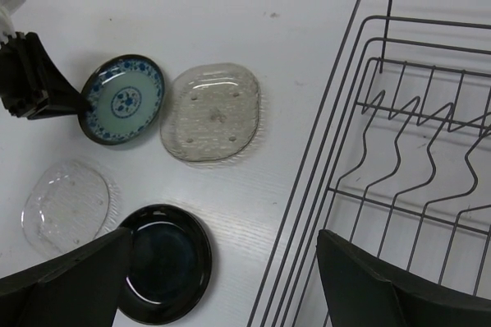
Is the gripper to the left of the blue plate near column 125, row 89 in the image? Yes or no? No.
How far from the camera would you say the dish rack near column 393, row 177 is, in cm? The depth is 36.7 cm.
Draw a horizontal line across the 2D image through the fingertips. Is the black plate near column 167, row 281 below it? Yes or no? Yes.
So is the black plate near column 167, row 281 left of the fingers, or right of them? Left, as far as I can tell.
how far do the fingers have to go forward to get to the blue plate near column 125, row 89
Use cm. 36.4 cm along the approach axis.
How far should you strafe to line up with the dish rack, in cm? Looks like 18.6 cm right.
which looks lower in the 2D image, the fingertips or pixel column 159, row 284 In the 2D image, pixel column 159, row 284 appears lower than the fingertips.
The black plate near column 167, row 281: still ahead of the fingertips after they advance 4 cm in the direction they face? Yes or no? Yes.
